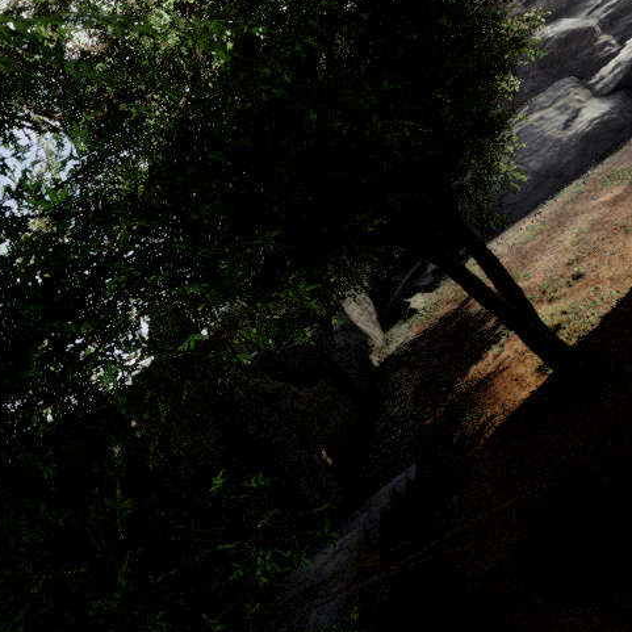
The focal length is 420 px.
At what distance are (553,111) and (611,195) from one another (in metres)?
7.32

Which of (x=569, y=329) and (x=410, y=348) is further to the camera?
(x=410, y=348)

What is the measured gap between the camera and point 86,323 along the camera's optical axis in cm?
114

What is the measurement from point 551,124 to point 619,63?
2818 mm

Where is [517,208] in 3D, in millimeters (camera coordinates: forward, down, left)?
(19548, -4906, -8923)

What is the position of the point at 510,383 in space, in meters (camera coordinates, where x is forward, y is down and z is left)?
(9.99, 1.45, -4.28)

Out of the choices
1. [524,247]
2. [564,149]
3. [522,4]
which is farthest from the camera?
[522,4]

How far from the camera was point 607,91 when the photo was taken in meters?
17.2

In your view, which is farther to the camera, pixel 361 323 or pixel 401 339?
pixel 361 323

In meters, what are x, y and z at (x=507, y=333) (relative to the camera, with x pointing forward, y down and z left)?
(11.71, 0.40, -5.00)

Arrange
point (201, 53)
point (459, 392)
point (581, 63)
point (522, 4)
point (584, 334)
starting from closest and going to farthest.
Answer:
point (201, 53) → point (584, 334) → point (459, 392) → point (581, 63) → point (522, 4)

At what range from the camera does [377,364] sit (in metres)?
18.2

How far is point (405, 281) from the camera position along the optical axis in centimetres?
2407

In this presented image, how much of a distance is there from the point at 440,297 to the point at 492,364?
8.16m

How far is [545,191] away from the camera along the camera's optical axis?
61.1 feet

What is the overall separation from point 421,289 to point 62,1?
19433 mm

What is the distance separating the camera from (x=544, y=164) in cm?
1844

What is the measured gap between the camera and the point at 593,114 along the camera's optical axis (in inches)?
677

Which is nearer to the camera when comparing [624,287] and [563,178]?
[624,287]

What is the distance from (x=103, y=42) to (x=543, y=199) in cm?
1885

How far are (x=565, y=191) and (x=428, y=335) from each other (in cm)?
781

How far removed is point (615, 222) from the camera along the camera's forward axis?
12.0 metres

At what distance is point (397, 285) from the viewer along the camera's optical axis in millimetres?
25412
